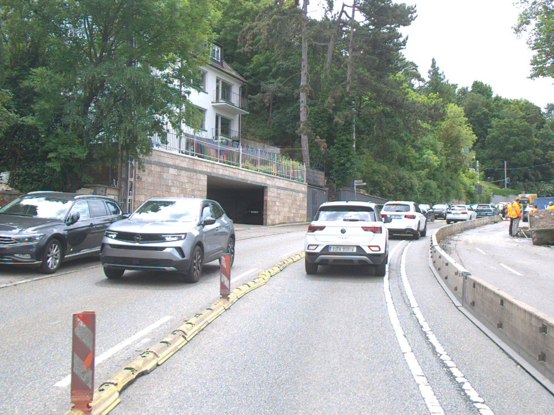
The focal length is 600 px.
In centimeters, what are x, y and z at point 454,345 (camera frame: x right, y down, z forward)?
(198, 147, 664)

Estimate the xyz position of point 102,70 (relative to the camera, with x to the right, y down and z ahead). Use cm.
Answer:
(-546, -410, 1935)

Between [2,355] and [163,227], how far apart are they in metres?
5.71

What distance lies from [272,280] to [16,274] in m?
4.72

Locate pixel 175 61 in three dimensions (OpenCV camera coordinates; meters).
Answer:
(-3.59, -4.95, 21.78)

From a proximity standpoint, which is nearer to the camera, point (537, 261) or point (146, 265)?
point (146, 265)

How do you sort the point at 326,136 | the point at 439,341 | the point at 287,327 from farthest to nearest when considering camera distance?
the point at 326,136 > the point at 287,327 > the point at 439,341

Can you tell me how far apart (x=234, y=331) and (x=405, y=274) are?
675 centimetres

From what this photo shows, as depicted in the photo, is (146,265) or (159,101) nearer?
(146,265)

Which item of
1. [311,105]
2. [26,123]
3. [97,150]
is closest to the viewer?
[26,123]

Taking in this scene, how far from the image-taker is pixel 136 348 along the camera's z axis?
6321 mm

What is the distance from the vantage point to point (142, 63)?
20.8m

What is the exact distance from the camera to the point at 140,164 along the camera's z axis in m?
20.9

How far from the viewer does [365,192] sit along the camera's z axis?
50283 millimetres

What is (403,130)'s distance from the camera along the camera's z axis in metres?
52.0

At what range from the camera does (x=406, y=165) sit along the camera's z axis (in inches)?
2493

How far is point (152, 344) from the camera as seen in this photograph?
6504mm

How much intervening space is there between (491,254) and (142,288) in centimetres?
1243

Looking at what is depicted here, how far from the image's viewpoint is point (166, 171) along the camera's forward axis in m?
26.4

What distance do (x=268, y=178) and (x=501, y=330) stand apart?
2830 cm

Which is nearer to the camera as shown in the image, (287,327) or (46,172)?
(287,327)

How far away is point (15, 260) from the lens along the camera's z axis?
11182 mm

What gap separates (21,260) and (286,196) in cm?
2664
